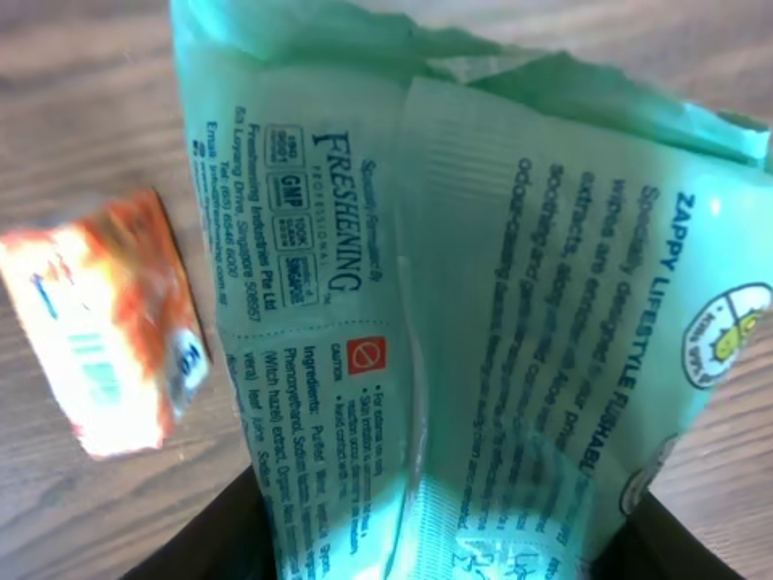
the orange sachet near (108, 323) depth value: 148 millimetres
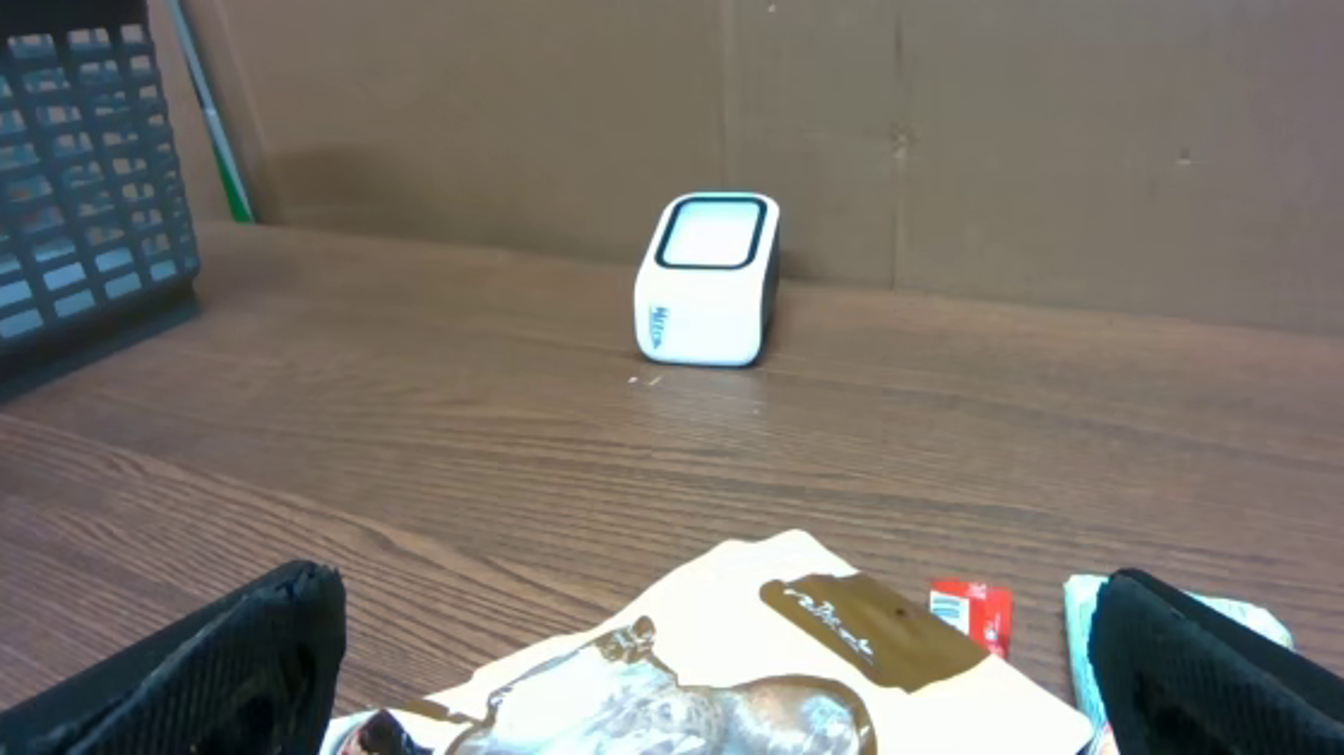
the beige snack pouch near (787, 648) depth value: 285 millimetres
